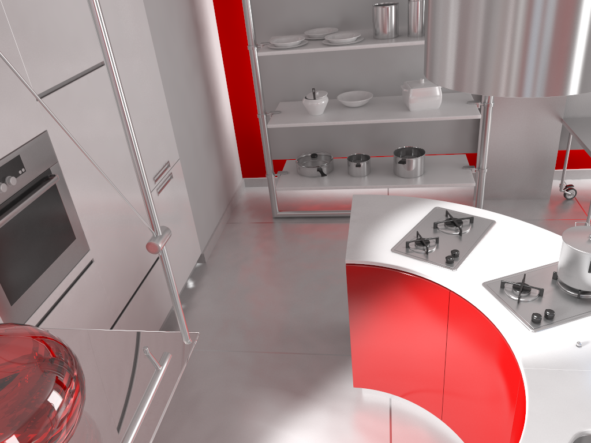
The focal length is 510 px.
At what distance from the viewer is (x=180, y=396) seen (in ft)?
9.12

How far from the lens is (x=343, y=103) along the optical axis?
150 inches

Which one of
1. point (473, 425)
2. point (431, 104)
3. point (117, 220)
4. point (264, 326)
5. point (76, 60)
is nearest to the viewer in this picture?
point (473, 425)

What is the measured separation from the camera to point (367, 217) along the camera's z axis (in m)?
2.50

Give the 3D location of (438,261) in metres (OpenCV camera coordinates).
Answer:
(0.59, 0.17, 2.12)

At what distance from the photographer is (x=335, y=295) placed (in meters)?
3.40

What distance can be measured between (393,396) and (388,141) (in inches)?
89.0

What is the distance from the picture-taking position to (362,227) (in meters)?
2.42

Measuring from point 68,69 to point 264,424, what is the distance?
192cm

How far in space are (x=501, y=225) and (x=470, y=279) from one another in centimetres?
45

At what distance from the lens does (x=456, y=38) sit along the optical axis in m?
1.51

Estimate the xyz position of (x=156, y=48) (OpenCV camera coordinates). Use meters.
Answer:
(-0.85, -1.06, 3.13)

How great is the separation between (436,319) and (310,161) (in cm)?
217

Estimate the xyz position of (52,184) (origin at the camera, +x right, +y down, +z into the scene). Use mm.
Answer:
(-991, -152, 2090)

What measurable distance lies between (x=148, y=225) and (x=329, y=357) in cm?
244

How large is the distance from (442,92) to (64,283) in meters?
3.04

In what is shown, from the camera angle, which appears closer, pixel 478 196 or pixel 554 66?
pixel 554 66

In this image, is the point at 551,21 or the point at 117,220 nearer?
the point at 551,21

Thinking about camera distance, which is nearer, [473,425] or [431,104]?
[473,425]

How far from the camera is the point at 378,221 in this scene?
245cm

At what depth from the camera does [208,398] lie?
2750 mm

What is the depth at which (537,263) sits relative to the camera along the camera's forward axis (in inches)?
80.6

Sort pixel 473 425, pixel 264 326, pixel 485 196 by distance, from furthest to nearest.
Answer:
1. pixel 485 196
2. pixel 264 326
3. pixel 473 425
